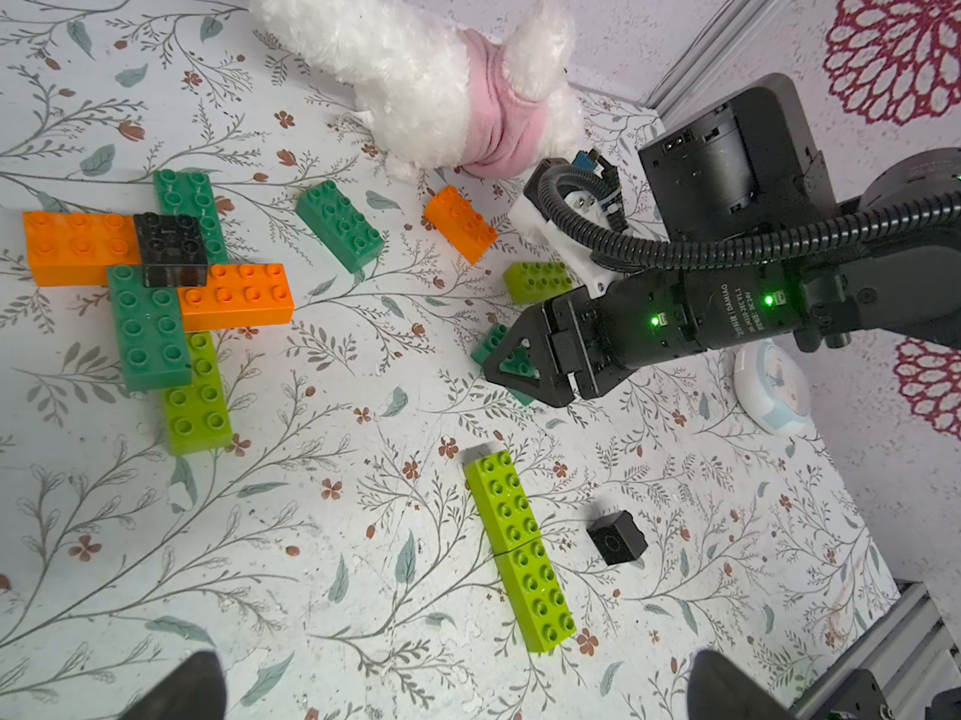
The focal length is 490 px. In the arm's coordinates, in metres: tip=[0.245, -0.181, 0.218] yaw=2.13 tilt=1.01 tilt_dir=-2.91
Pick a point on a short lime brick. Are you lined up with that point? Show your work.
Short lime brick: at (494, 484)
Where the gripper would land if lowered vertically: (283, 663)
Error right in the image: about 0.125 m
Error up in the image: about 0.107 m
Image right, in the arm's axes = (cos(yaw), sin(yaw)) = (cos(2.13), sin(2.13)) = (-0.531, 0.848)
Image up, in the arm's axes = (-sin(yaw), cos(yaw)) = (-0.848, -0.531)
Move = error right * image right + error up * image up = 0.125 * (-0.531, 0.848) + 0.107 * (-0.848, -0.531) = (-0.157, 0.049) m
Goal = tip + move = (0.245, -0.181) + (-0.157, 0.049) = (0.088, -0.132) m
Length of the move = sqrt((-0.157)^2 + 0.049^2) = 0.164 m
Lined up (within 0.02 m)? 0.164 >= 0.02, so no
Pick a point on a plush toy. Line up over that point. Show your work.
Plush toy: at (461, 101)
Where the gripper would land if lowered vertically: (283, 663)
Error right in the image: about 0.064 m
Error up in the image: about 0.378 m
Image right, in the arm's axes = (cos(yaw), sin(yaw)) = (cos(2.13), sin(2.13)) = (-0.531, 0.848)
Image up, in the arm's axes = (-sin(yaw), cos(yaw)) = (-0.848, -0.531)
Move = error right * image right + error up * image up = 0.064 * (-0.531, 0.848) + 0.378 * (-0.848, -0.531) = (-0.355, -0.146) m
Goal = tip + move = (0.245, -0.181) + (-0.355, -0.146) = (-0.110, -0.327) m
Length of the move = sqrt((-0.355)^2 + (-0.146)^2) = 0.384 m
Lined up already (within 0.02 m)? 0.384 >= 0.02, so no
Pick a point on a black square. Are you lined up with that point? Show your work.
Black square: at (171, 236)
Where the gripper would land if lowered vertically: (283, 663)
Error right in the image: about -0.100 m
Error up in the image: about 0.201 m
Image right, in the arm's axes = (cos(yaw), sin(yaw)) = (cos(2.13), sin(2.13)) = (-0.531, 0.848)
Image up, in the arm's axes = (-sin(yaw), cos(yaw)) = (-0.848, -0.531)
Move = error right * image right + error up * image up = -0.100 * (-0.531, 0.848) + 0.201 * (-0.848, -0.531) = (-0.117, -0.192) m
Goal = tip + move = (0.245, -0.181) + (-0.117, -0.192) = (0.128, -0.373) m
Length of the move = sqrt((-0.117)^2 + (-0.192)^2) = 0.225 m
Lined up (within 0.02 m)? 0.225 >= 0.02, so no
